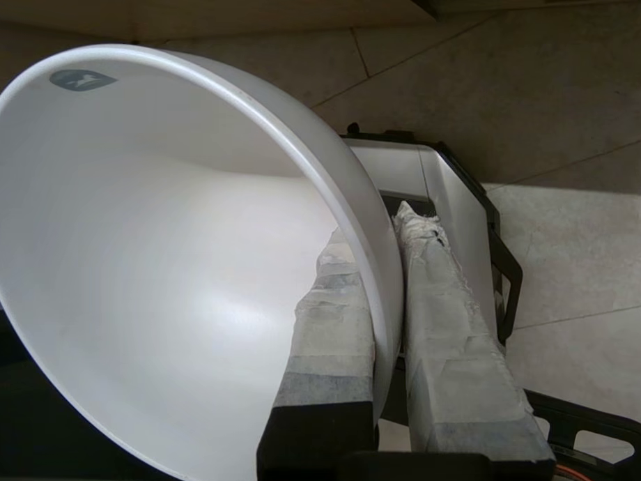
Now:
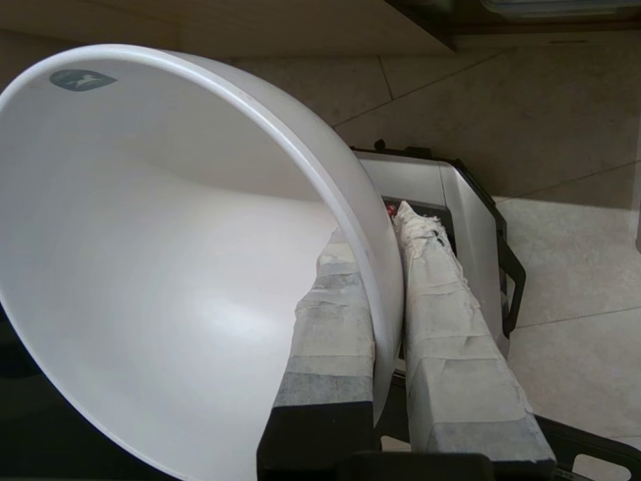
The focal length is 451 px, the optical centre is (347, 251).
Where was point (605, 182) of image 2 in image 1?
[612, 163]
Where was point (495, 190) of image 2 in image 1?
[485, 176]
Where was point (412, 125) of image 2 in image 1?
[392, 106]
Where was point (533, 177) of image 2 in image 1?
[529, 160]
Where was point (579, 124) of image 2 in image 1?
[580, 98]
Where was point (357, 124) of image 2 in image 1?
[330, 107]
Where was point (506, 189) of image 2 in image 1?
[498, 175]
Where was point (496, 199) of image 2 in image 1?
[487, 186]
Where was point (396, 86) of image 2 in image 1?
[372, 61]
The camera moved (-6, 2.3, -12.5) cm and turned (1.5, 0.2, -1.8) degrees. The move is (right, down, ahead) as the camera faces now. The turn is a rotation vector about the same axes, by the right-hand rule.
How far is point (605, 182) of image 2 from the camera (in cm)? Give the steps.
Match in image 1: (612, 163)
Lens distortion: small
With the camera's turn undone = (612, 163) rotated by (-1.5, -0.2, 1.8) degrees = (611, 184)
Disparity in x = 611 - 605 = 6 px, too small to triangulate
Depth by eye ≈ 103.1 cm
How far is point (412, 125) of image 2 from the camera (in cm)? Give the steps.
Match in image 1: (392, 106)
Lens distortion: small
With the camera's turn undone = (392, 106) rotated by (-1.5, -0.2, 1.8) degrees = (394, 120)
Disparity in x = 394 - 412 = -18 px
Pixels from centre = 394 - 347 = 47 px
Depth = (focal length * move right - pixels from centre * move ahead) / disparity = (451 * (-6) - 47 * (-12.5)) / (-18) = (-2706 - (-587.5)) / (-18) = -2118.5 / (-18) = 117.7 cm
